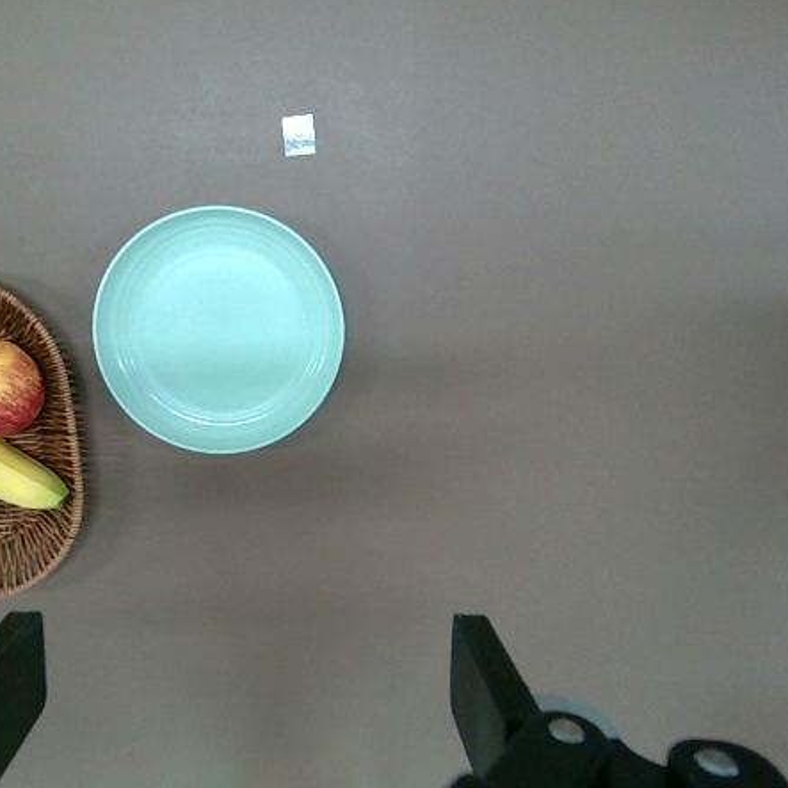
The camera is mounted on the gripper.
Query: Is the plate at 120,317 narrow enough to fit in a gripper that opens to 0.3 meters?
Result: Yes.
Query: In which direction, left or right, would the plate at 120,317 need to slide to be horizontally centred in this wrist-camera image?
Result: Right.
